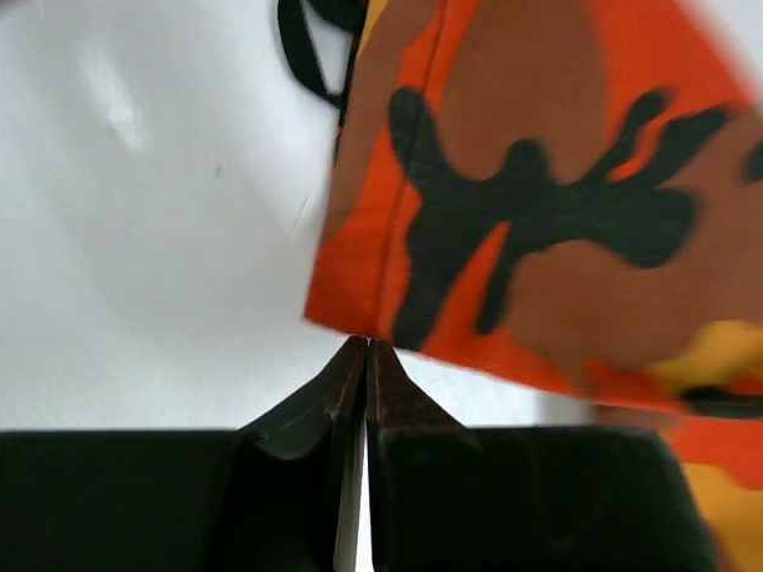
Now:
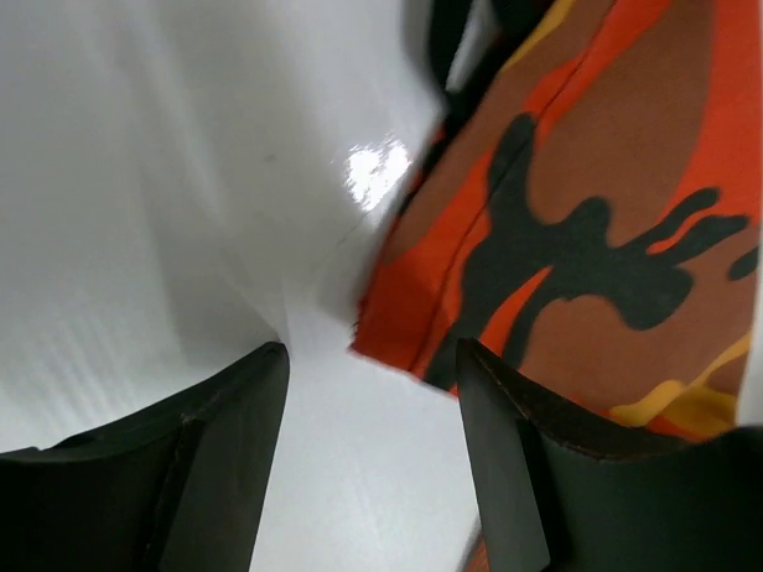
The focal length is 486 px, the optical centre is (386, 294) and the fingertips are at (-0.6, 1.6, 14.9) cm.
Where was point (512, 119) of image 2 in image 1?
[391, 95]
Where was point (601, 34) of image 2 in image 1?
out of view
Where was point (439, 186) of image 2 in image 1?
[346, 170]
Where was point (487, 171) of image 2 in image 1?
[391, 147]
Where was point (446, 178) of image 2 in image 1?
[350, 162]
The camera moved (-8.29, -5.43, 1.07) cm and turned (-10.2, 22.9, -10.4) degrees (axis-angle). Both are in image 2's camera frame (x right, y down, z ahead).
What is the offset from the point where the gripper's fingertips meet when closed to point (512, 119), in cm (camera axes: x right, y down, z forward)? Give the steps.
In image 1: (391, 95)
Lens distortion: small
With the camera's turn undone = (391, 95) rotated by (10.2, -22.9, 10.4) degrees = (230, -48)
Shift in x = 230 - 512 = -282 px
Pixels from centre = 230 - 386 = -156 px
Depth = (focal length * move right - pixels from centre * move ahead) / shift = (486 * (-8.29) - (-156) * 1.07) / (-282) = (-4028.94 - (-166.92)) / (-282) = -3862.02 / (-282) = 13.7 cm
Right of the camera = (x - centre x) * depth / focal length = (512 - 386) * 13.7 / 486 = 3.6 cm
Down from the camera = (y - centre y) * depth / focal length = (119 - 294) * 13.7 / 486 = -4.9 cm
From the fingertips = (right, down, depth) - fingertips = (3.6, -4.9, 13.7) - (-0.6, 1.6, 14.9) = (4.2, -6.5, -1.2) cm
Between the fingers? no
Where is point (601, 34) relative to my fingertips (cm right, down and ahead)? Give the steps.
In image 1: out of view, so can't triangulate
Depth ≈ 13.1 cm
Right of the camera = (x - centre x) * depth / focal length = (601 - 386) * 13.1 / 486 = 5.8 cm
Down from the camera = (y - centre y) * depth / focal length = (34 - 294) * 13.1 / 486 = -7.0 cm
From the fingertips = (right, down, depth) - fingertips = (5.8, -7.0, 13.1) - (-0.6, 1.6, 14.9) = (6.4, -8.6, -1.8) cm
Between the fingers? no
